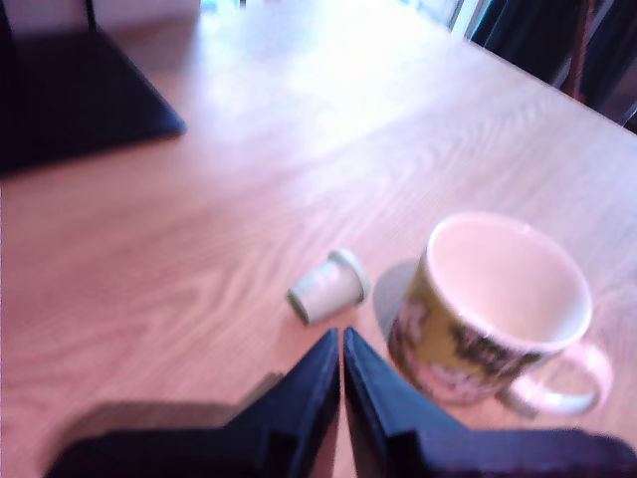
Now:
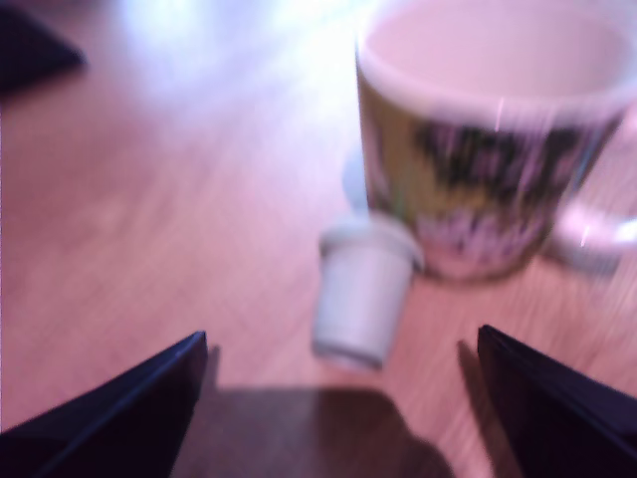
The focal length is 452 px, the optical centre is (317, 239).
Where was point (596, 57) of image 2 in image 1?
[558, 294]
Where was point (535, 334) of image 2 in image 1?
hidden
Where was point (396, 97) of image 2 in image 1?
[448, 306]
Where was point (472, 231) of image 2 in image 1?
[463, 381]
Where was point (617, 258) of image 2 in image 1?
[540, 407]
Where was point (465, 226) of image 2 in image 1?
[460, 378]
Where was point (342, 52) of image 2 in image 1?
[383, 184]
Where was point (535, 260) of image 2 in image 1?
[490, 397]
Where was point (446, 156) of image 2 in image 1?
[466, 345]
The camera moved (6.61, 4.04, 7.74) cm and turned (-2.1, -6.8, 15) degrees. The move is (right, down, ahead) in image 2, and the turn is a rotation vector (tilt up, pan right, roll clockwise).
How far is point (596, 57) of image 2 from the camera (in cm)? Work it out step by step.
Same point in image 1: (558, 294)
Lens distortion: small
Corrected for the turn = (558, 294) rotated by (2.1, 6.8, -15) degrees = (635, 205)
Disparity in y = 205 - 57 = 148 px
Pixels from centre = 205 - 239 = -34 px
Depth = (focal length · move down - pixels from centre · move ahead) / disparity = (452 · 4.04 - (-34) · 7.74) / 148 = (1826.08 - (-263.16)) / 148 = 2089.24 / 148 = 14.1 cm
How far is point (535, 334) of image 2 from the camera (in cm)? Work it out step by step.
Same point in image 1: hidden, so can't triangulate
Depth ≈ 15.1 cm
